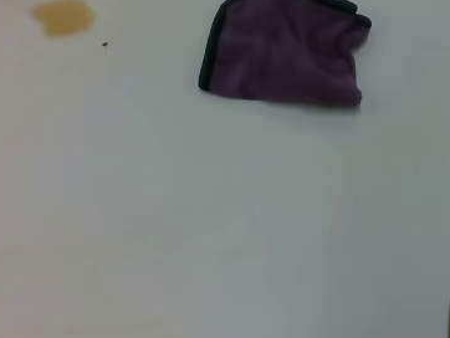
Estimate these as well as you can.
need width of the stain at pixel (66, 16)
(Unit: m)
0.037m.
